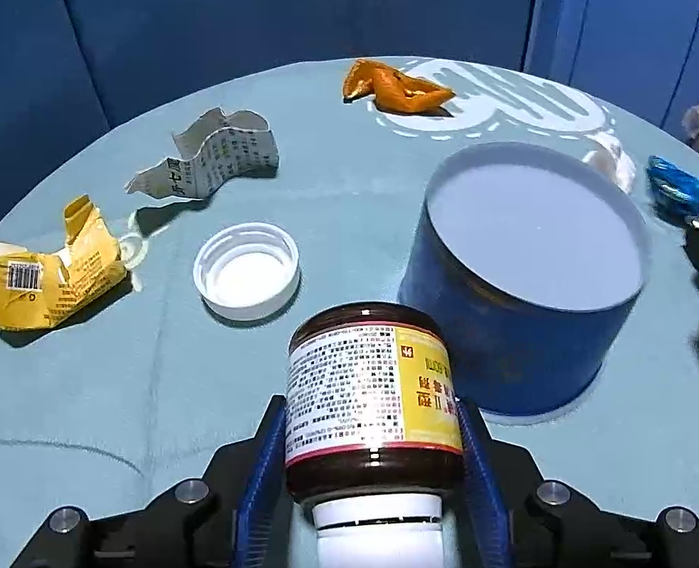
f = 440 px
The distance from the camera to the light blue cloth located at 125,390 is 14.4 centimetres.
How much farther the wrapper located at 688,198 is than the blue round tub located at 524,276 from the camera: 6.6 centimetres.
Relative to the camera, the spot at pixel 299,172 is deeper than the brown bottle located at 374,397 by 12.2 centimetres.
